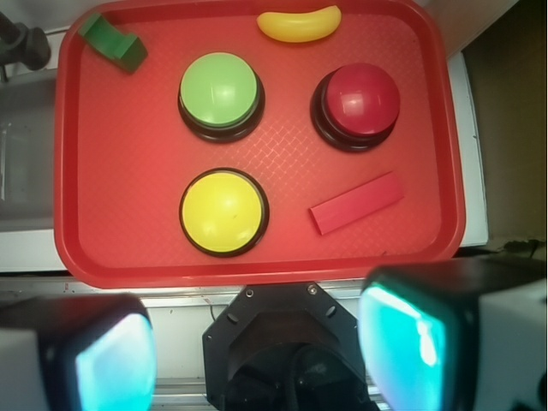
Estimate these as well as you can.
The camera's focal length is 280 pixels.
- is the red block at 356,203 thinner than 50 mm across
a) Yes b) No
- a) Yes
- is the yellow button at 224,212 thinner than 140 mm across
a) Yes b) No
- a) Yes
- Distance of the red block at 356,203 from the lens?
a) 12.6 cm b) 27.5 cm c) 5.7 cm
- b) 27.5 cm
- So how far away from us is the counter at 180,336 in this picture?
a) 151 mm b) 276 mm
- b) 276 mm
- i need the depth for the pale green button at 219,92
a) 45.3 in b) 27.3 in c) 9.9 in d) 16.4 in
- c) 9.9 in
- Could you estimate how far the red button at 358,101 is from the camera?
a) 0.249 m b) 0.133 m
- a) 0.249 m
